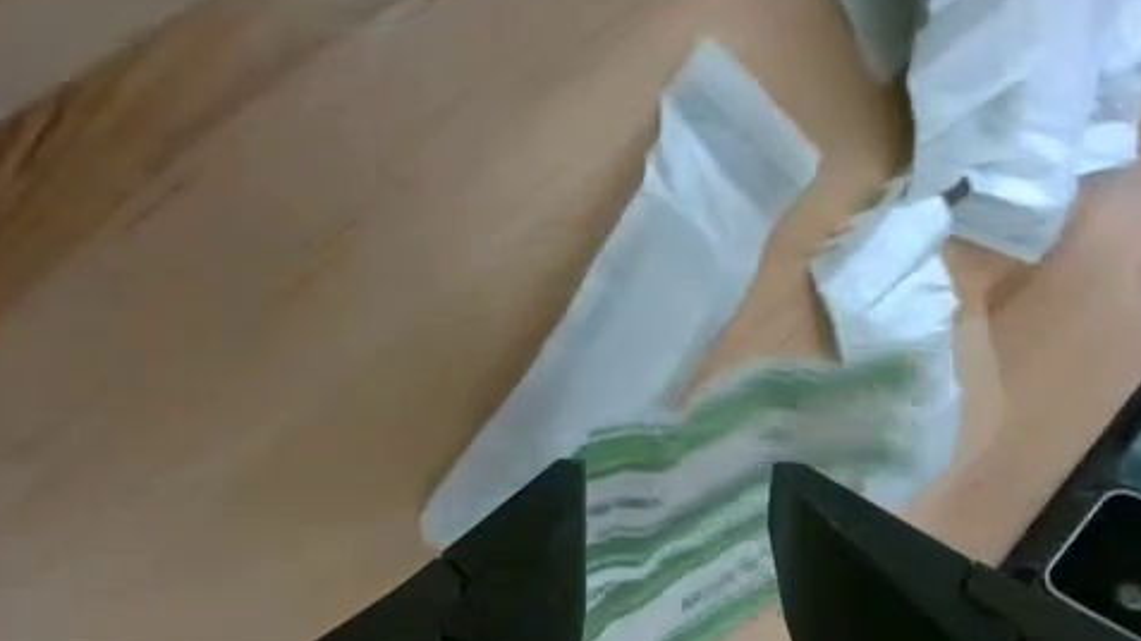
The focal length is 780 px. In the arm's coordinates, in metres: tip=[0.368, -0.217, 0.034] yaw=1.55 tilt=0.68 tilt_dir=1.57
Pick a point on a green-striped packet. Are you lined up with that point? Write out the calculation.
Green-striped packet: pixel (704, 515)
Going straight down, the gripper lands at: (601, 455)
Gap right in the image ≈ 0.024 m
Gap up in the image ≈ -0.020 m
Image right, in the arm's axes = (cos(yaw), sin(yaw)) = (cos(1.55), sin(1.55)) = (0.021, 1.000)
Image up, in the arm's axes = (-sin(yaw), cos(yaw)) = (-1.000, 0.021)
Move = gap right × image right + gap up × image up = 0.024 × (0.021, 1.000) + (-0.020) × (-1.000, 0.021) = (0.021, 0.024) m
Target = tip + move = (0.368, -0.217) + (0.021, 0.024) = (0.389, -0.193) m
Length of the move = √(0.021² + 0.024²) = 0.032 m
Lined up (within 0.02 m)? 0.032 ≥ 0.02, so no
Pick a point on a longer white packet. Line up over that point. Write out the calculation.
Longer white packet: pixel (630, 309)
Going straight down, the gripper lands at: (601, 455)
Gap right in the image ≈ 0.006 m
Gap up in the image ≈ 0.023 m
Image right, in the arm's axes = (cos(yaw), sin(yaw)) = (cos(1.55), sin(1.55)) = (0.021, 1.000)
Image up, in the arm's axes = (-sin(yaw), cos(yaw)) = (-1.000, 0.021)
Move = gap right × image right + gap up × image up = 0.006 × (0.021, 1.000) + 0.023 × (-1.000, 0.021) = (-0.023, 0.006) m
Target = tip + move = (0.368, -0.217) + (-0.023, 0.006) = (0.345, -0.211) m
Length of the move = √((-0.023)² + 0.006²) = 0.024 m
Lined up before moving (within 0.02 m)? 0.024 ≥ 0.02, so no
